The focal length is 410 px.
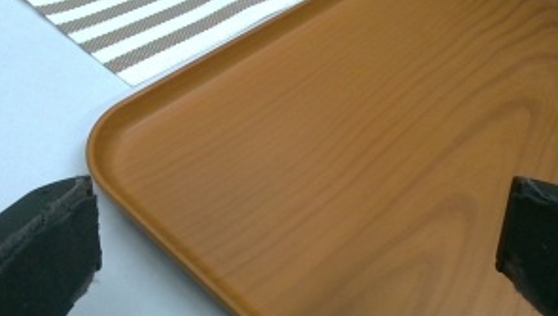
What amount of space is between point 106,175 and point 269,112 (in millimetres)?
84

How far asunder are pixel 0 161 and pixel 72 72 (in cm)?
6.4

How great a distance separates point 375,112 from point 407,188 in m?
0.050

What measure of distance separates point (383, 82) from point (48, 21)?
201 mm

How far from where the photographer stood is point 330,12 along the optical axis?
28.0cm

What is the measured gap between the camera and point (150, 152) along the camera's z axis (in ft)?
0.599

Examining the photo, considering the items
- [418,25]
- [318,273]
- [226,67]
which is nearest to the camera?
[318,273]

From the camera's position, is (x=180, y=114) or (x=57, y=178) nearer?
(x=57, y=178)

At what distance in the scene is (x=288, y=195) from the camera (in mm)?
179

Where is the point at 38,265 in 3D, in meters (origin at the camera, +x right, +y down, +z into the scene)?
(-0.040, 0.018, 0.065)

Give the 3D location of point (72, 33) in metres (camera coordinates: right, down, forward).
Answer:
(-0.120, -0.073, 0.234)

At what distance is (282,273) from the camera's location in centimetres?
15.5

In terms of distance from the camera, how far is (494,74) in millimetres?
260

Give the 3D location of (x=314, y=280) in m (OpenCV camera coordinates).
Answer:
(0.013, 0.047, 0.156)

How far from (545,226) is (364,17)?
22.9cm

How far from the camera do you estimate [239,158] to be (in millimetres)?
188

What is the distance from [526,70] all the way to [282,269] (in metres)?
0.216

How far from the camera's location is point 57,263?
71mm

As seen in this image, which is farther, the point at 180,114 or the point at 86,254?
the point at 180,114

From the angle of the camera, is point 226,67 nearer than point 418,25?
Yes

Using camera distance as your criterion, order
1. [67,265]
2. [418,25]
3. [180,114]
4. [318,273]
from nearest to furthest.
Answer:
[67,265] → [318,273] → [180,114] → [418,25]

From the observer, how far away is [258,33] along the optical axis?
0.240 meters

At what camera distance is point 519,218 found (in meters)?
0.088
